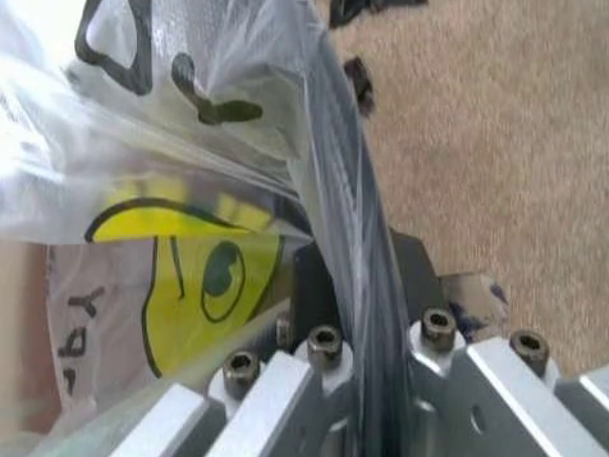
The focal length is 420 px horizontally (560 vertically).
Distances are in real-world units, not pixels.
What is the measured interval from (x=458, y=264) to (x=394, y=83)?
7.49 inches

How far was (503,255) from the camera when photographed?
41.5cm

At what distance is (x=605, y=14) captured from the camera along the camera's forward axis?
429mm

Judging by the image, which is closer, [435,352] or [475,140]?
[435,352]

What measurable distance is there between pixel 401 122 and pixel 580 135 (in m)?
0.184

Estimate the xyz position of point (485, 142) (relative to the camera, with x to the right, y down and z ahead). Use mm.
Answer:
(199, -70, 453)

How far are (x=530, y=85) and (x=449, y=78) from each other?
86mm

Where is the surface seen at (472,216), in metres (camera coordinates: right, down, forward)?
(0.178, -0.009, 0.438)

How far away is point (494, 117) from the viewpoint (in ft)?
1.498

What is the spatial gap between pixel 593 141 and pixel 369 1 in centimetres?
30.0

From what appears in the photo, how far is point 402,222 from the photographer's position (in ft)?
1.534

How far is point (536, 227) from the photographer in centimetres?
40.9

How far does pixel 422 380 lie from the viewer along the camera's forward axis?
0.090 m

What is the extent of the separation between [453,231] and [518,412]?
39.6 centimetres

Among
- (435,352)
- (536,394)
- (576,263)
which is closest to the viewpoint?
(536,394)

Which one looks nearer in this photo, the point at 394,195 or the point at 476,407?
the point at 476,407

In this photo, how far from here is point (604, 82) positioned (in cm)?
41.6

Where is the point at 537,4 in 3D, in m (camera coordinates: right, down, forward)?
(0.263, -0.189, 0.464)

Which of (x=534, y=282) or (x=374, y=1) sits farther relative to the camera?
(x=374, y=1)

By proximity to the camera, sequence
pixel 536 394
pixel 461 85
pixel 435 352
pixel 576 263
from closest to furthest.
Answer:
pixel 536 394, pixel 435 352, pixel 576 263, pixel 461 85

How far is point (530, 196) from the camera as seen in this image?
0.420 metres

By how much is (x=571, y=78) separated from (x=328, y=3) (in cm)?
31.5

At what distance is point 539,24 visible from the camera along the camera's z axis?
45.8cm
